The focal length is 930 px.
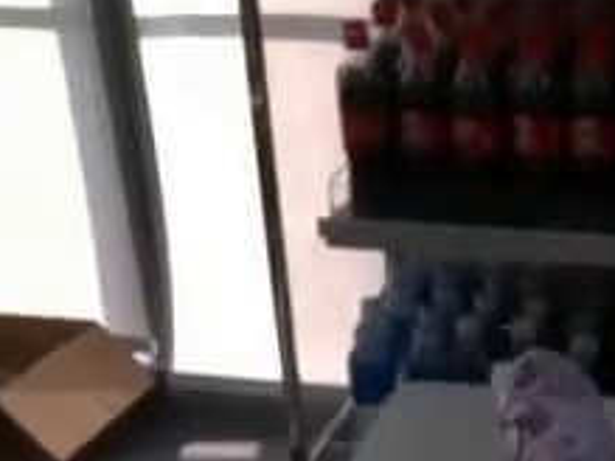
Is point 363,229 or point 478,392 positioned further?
point 363,229

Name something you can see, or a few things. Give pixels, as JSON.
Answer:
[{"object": "tuft", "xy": [568, 445]}]

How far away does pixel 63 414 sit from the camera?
1965 mm

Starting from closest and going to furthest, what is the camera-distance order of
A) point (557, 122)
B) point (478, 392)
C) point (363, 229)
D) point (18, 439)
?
point (478, 392), point (557, 122), point (363, 229), point (18, 439)

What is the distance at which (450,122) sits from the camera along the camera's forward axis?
44.32 inches

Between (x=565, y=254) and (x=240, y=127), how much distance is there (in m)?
0.98

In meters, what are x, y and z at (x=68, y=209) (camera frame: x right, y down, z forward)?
(-0.492, -0.037, 2.153)

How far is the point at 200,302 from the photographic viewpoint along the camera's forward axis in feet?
6.96

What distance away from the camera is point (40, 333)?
7.272 feet

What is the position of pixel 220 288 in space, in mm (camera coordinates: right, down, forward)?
(-176, 128, 2085)

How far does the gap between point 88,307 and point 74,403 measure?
0.946 ft

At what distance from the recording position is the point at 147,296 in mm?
2131

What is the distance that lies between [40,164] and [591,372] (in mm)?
1387

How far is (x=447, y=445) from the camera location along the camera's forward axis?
0.58 meters

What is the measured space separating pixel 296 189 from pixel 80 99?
0.52 metres

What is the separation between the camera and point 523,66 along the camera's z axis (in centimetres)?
108.4

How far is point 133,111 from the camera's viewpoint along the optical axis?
2001mm
